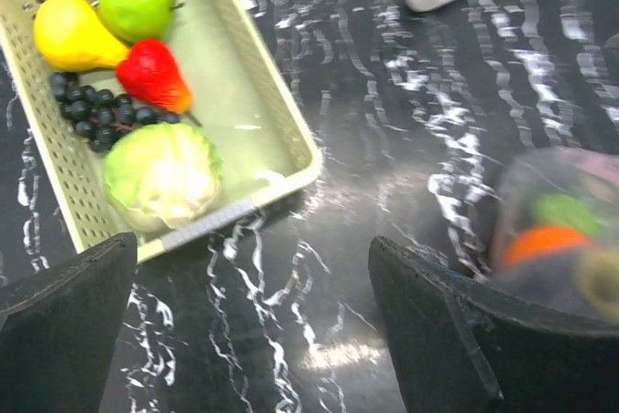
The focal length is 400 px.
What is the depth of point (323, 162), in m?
0.400
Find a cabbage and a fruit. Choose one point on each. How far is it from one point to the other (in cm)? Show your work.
Cabbage: at (163, 162), depth ≈ 30.2 cm
Fruit: at (77, 46), depth ≈ 37.1 cm
Offset in the image plane ≈ 15.3 cm
Depth offset = 37.1 − 30.2 = 6.9 cm
Total distance = √(offset in the image plane² + depth offset²) = √(15.3² + 6.9²) = 16.8 cm
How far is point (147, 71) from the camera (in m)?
0.367
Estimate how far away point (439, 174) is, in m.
0.391
